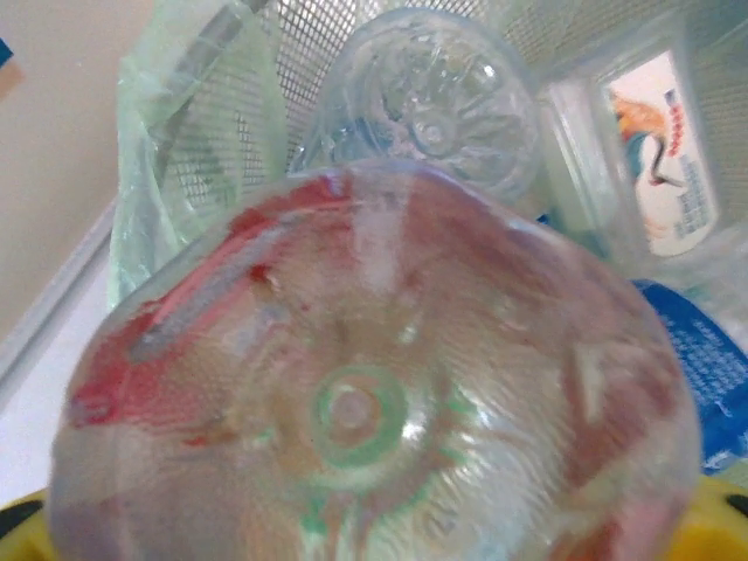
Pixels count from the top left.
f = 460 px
Q: lateral offset of the red-labelled bottle @ [362, 409] from the end effector's fingertips.
=> 3 millimetres to the left
How far away does the red-labelled bottle @ [362, 409] sit from the point where this was shot?
=> roughly 67 millimetres
tell me up or down in the wrist image to point at the red-labelled bottle @ [362, 409]
=> up
